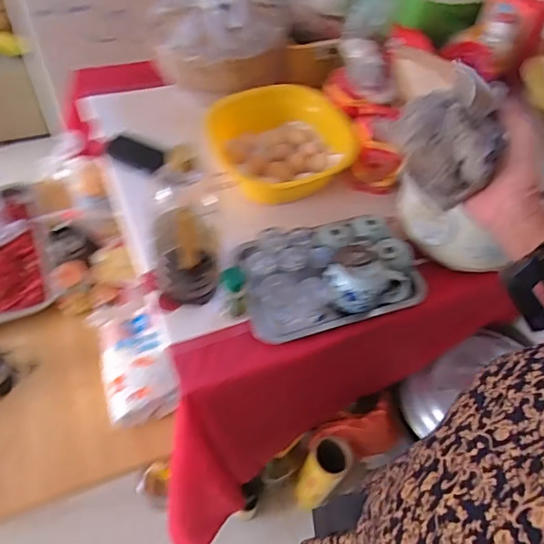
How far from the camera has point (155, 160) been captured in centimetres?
102.3

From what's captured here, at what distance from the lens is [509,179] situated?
1.581ft

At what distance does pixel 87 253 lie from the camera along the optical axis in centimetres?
100.4

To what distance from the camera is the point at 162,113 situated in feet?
3.50

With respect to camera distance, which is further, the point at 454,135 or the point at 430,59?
the point at 430,59

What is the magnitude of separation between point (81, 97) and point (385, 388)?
0.93m

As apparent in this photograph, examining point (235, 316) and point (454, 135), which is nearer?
point (454, 135)

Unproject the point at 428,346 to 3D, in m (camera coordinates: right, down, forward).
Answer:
(0.323, 0.154, 1.020)

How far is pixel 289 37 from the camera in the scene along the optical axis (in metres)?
1.05

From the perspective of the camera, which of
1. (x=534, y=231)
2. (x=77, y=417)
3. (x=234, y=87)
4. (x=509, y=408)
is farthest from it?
(x=234, y=87)

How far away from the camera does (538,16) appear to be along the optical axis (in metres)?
0.86

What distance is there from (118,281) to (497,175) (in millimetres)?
743

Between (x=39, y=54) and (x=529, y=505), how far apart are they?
5.795 feet

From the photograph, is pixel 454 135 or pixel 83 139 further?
pixel 83 139

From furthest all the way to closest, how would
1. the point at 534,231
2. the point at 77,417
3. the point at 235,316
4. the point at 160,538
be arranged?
1. the point at 160,538
2. the point at 77,417
3. the point at 235,316
4. the point at 534,231

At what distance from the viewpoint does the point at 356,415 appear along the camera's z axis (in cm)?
111.7

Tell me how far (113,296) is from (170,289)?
28.1 cm

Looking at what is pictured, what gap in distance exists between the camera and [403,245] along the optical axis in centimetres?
82.9

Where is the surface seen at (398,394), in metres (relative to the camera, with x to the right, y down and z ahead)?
(0.289, 0.280, 1.129)

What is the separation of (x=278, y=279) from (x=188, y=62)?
46.9cm

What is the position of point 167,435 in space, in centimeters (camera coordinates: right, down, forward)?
(-19.5, 30.4, 91.8)

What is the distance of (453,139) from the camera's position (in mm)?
488

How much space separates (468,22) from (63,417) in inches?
42.44
